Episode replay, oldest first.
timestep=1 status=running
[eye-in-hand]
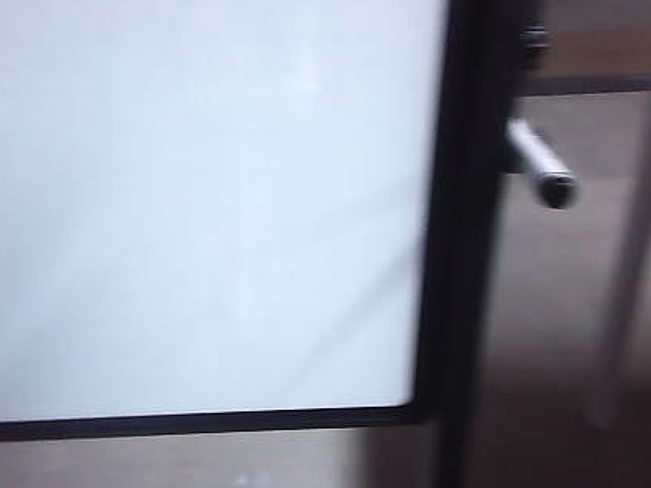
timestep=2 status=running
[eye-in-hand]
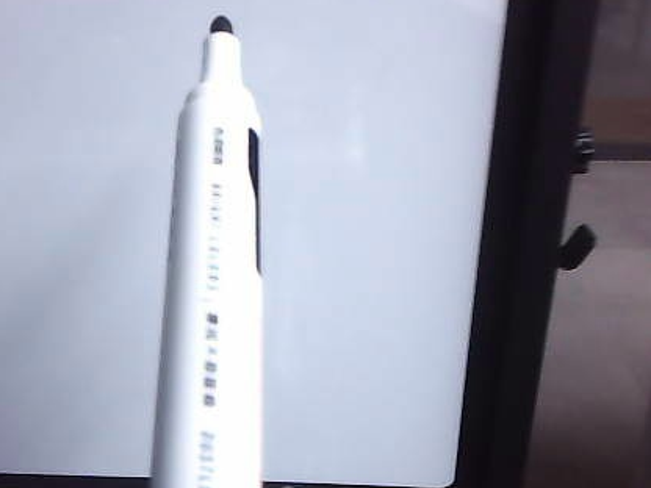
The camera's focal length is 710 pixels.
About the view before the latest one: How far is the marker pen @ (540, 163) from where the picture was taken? 37.9 cm
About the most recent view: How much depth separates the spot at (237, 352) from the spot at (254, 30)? 24.5 cm
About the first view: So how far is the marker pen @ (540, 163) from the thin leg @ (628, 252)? 98.0 cm
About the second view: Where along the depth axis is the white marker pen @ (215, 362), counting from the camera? 9.6 cm
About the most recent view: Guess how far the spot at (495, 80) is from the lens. 35.5 cm
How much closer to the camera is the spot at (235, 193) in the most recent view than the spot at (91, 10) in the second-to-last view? 22.4 cm
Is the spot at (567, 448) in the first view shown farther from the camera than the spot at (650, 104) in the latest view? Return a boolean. false
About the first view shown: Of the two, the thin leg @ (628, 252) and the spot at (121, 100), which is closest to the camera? the spot at (121, 100)
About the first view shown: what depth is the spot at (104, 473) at 134.6 cm
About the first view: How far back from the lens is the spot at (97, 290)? 40.3 cm
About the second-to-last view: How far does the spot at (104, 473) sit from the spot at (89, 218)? 110.9 cm
